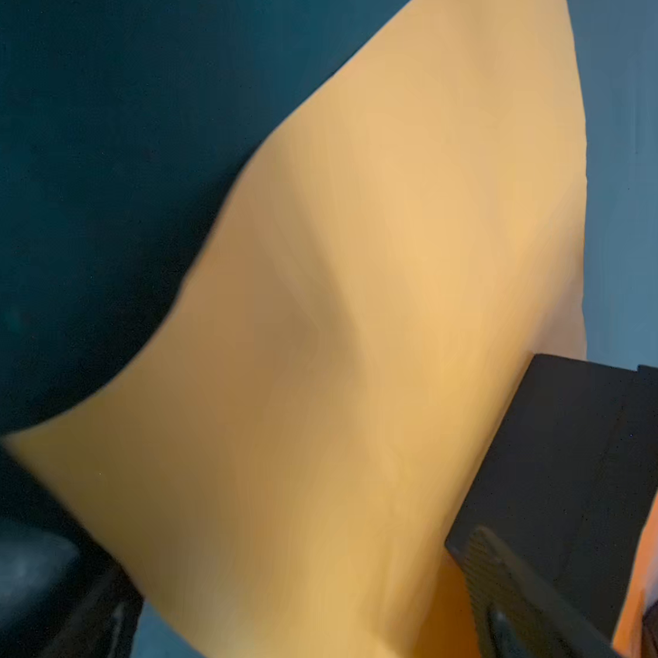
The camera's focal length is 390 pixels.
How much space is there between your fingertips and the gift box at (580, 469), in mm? around 171 mm
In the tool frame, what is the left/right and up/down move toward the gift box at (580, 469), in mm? right: 138 mm; down: 56 mm
